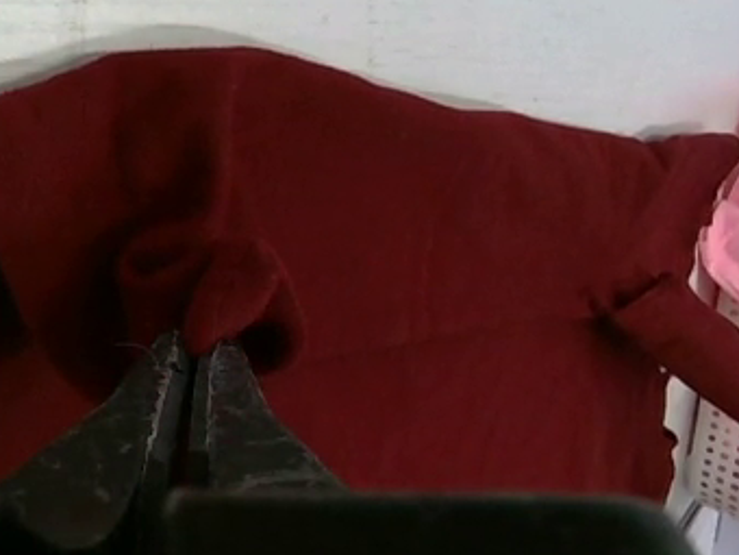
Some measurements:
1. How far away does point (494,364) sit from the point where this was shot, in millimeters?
363
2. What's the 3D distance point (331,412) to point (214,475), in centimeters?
17.7
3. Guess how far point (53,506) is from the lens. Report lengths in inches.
2.9
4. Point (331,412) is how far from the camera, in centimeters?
26.0
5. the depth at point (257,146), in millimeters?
203
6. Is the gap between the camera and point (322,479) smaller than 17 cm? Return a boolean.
True
